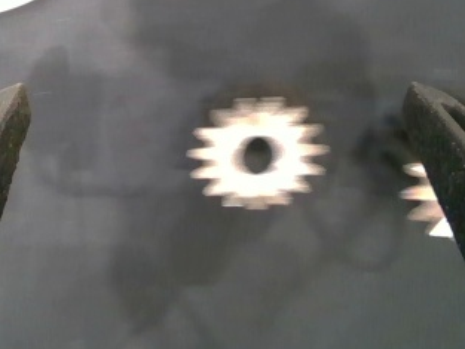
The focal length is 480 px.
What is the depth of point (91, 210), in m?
0.20
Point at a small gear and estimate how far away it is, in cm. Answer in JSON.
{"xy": [262, 119], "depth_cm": 15.6}
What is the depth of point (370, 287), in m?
0.21
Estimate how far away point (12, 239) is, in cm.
20.5
